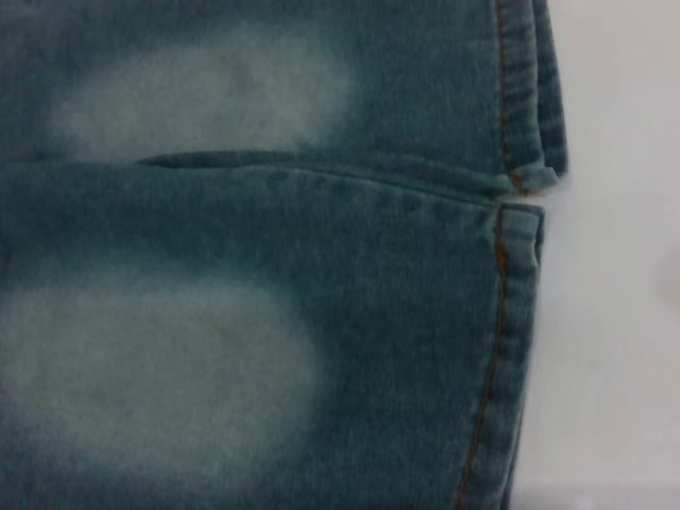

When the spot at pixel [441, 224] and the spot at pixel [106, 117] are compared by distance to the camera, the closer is the spot at pixel [441, 224].
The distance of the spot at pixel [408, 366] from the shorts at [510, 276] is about 55 mm.
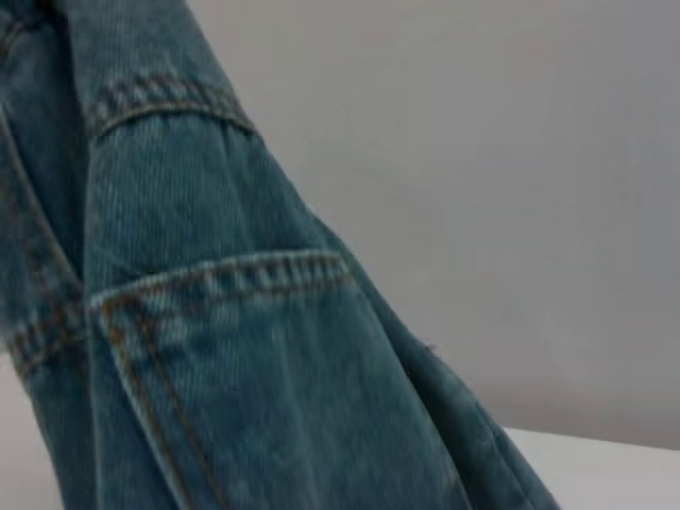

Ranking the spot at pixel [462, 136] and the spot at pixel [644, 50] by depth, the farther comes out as the spot at pixel [462, 136].
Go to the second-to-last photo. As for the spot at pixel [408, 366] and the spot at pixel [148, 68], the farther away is the spot at pixel [148, 68].
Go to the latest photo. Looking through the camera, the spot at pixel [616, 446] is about 367 mm away.
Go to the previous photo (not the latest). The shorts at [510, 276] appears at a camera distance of 263 mm.
